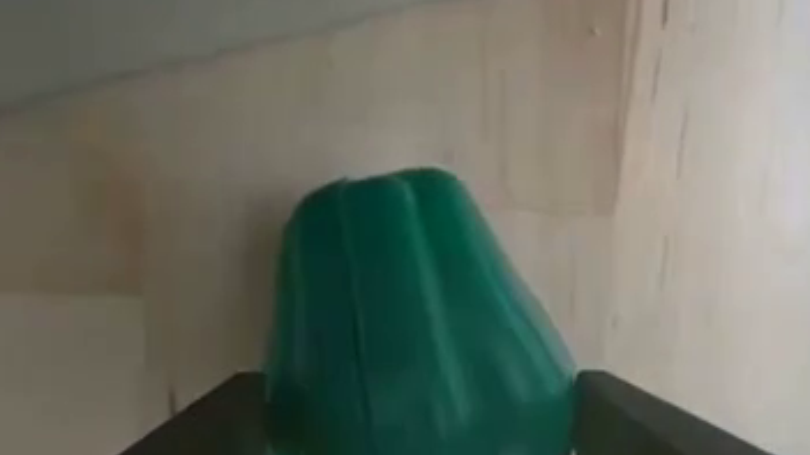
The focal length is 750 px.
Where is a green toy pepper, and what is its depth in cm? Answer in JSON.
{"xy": [418, 356], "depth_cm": 9.8}
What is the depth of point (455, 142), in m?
0.139
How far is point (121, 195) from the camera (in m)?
0.120
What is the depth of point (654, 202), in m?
0.155
